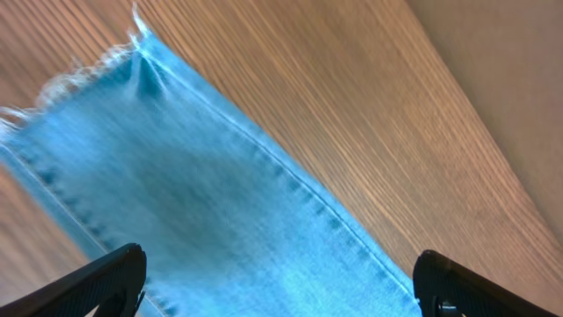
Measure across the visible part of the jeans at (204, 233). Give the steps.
Real size ≈ 14.3 cm
Opposite edges: (146, 289), (287, 155)
Size in pixels = √((287 - 146)² + (289 - 155)²) = 195 px
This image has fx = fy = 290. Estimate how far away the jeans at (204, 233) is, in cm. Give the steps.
Distance from the camera = focal length · real size / size in pixels = 290 · 14.3 / 195 = 21.3 cm
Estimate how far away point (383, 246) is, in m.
0.262
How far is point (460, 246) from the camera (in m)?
0.291
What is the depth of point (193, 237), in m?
0.211
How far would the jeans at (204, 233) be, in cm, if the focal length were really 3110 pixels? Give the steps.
Distance from the camera = focal length · real size / size in pixels = 3110 · 14.3 / 195 = 228.1 cm
